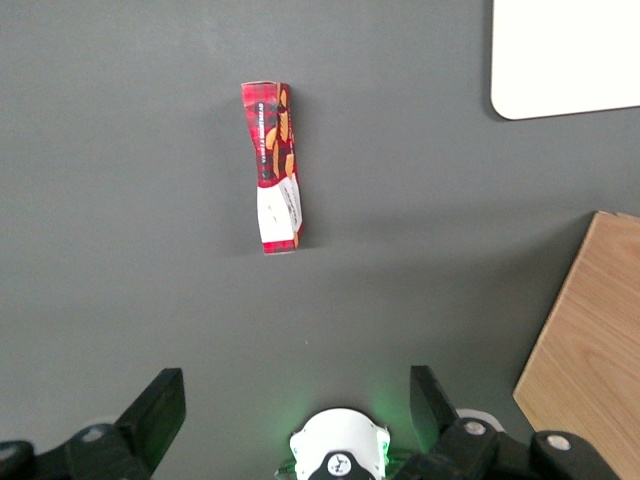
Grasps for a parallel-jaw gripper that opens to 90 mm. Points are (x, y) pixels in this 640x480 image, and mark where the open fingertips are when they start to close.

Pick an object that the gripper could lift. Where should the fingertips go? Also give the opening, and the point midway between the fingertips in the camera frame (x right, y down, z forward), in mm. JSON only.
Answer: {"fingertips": [[246, 196], [298, 166]], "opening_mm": 82, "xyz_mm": [-68, -86, 523]}

